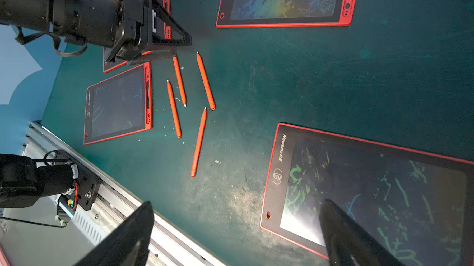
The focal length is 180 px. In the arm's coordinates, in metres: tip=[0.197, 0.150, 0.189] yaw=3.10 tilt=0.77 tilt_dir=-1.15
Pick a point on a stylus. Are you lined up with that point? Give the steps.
Stylus: pixel (199, 59)
Going straight down, the gripper lands at: (282, 175)
Gap right in the picture: about -0.147 m
Gap up in the picture: about 0.196 m
Picture right, in the arm's axes = (cos(yaw), sin(yaw)) = (cos(3.10), sin(3.10)) = (-0.999, 0.042)
Picture up, in the arm's axes = (-sin(yaw), cos(yaw)) = (-0.042, -0.999)
Move = gap right * picture right + gap up * picture up = -0.147 * (-0.999, 0.042) + 0.196 * (-0.042, -0.999) = (0.139, -0.202) m
New position = tip + move = (0.197, 0.150) + (0.139, -0.202) = (0.336, -0.052) m
Length of the move = sqrt(0.139^2 + (-0.202)^2) = 0.245 m
Lined up (within 0.02 m)? 0.245 >= 0.02, so no
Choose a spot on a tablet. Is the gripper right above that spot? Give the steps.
Tablet: pixel (119, 114)
Going straight down, the gripper lands at: (282, 175)
Gap right in the picture: about -0.366 m
Gap up in the picture: about 0.110 m
Picture right, in the arm's axes = (cos(yaw), sin(yaw)) = (cos(3.10), sin(3.10)) = (-0.999, 0.042)
Picture up, in the arm's axes = (-sin(yaw), cos(yaw)) = (-0.042, -0.999)
Move = gap right * picture right + gap up * picture up = -0.366 * (-0.999, 0.042) + 0.110 * (-0.042, -0.999) = (0.361, -0.125) m
New position = tip + move = (0.197, 0.150) + (0.361, -0.125) = (0.558, 0.025) m
Length of the move = sqrt(0.361^2 + (-0.125)^2) = 0.382 m
Lined up (within 0.02 m)? 0.382 >= 0.02, so no
